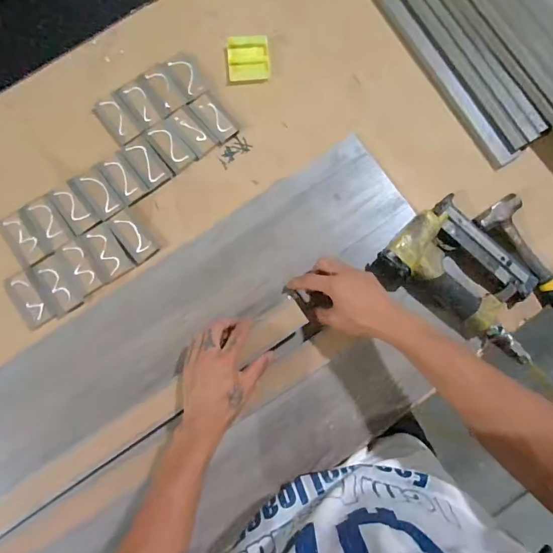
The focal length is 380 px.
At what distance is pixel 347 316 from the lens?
46.4cm

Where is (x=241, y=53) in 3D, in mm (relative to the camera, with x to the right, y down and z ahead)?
(-55, -350, 599)

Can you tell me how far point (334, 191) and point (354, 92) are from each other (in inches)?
6.48

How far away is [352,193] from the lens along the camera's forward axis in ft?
1.90

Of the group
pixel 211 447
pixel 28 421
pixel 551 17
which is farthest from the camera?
pixel 551 17

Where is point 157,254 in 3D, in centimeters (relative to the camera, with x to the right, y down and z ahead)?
(-17.4, -3.3, 55.4)

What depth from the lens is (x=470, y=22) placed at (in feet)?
1.91

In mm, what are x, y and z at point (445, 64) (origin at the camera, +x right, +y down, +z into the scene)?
(264, -331, 595)

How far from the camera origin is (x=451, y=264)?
0.55 meters

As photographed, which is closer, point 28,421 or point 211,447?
point 211,447

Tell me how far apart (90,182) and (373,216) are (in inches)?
16.63

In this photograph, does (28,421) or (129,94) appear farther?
(129,94)

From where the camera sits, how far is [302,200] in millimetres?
591

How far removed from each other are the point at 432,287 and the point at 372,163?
0.675 ft

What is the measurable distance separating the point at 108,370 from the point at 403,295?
0.42 meters

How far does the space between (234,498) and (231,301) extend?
26.2 cm

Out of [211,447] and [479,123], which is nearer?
[211,447]

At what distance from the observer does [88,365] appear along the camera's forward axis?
0.51m

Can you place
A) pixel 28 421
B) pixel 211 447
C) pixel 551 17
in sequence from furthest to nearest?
pixel 551 17
pixel 28 421
pixel 211 447

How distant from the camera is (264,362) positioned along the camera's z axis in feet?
1.61

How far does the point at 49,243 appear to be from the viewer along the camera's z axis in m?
0.55

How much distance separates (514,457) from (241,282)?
15.35 inches

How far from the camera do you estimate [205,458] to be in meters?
0.41
